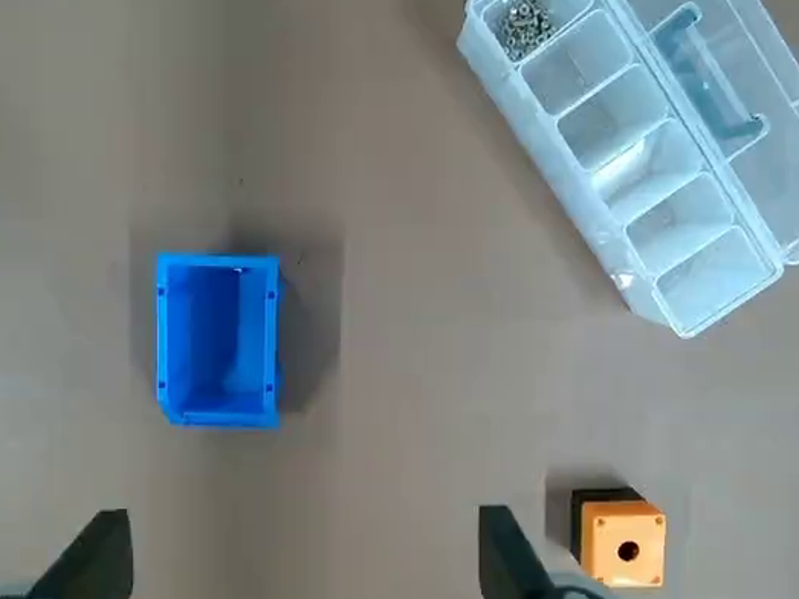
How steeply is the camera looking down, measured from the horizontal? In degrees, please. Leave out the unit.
82
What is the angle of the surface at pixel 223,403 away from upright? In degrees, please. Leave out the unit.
17
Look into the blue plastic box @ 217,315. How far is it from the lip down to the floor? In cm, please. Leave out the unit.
8.0
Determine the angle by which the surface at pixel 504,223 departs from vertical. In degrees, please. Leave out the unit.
90
